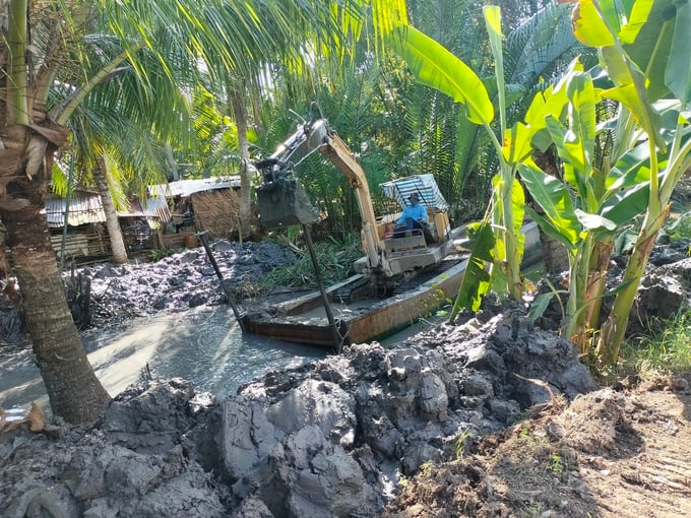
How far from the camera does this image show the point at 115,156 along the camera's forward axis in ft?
33.6

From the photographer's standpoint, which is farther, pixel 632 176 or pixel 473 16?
pixel 473 16

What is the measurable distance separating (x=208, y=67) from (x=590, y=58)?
34.3ft

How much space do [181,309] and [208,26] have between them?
924cm

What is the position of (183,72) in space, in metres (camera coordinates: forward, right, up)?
(5.04, -1.65, 1.90)

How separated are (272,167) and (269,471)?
3288mm

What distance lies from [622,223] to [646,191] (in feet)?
1.05

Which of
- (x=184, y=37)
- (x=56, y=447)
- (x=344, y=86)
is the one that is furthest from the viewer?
(x=344, y=86)

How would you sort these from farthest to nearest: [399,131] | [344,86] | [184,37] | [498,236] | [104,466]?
[399,131] → [344,86] → [498,236] → [184,37] → [104,466]

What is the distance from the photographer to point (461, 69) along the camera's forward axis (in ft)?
14.0

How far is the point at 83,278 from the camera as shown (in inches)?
399

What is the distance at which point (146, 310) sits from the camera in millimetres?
11188

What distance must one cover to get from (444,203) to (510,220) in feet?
26.5

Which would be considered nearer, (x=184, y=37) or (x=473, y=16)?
(x=184, y=37)

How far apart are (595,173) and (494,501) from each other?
9.61 ft

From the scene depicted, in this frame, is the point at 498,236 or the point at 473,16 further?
the point at 473,16

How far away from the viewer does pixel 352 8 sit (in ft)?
9.97

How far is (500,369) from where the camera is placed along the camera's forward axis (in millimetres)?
3701

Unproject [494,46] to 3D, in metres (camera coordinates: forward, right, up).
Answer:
(4.33, 1.31, 1.87)

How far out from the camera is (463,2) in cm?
1298

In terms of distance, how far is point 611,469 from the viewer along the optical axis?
2602 mm

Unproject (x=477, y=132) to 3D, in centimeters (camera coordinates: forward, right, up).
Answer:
(1298, 346, 333)

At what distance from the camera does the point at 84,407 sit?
13.3ft
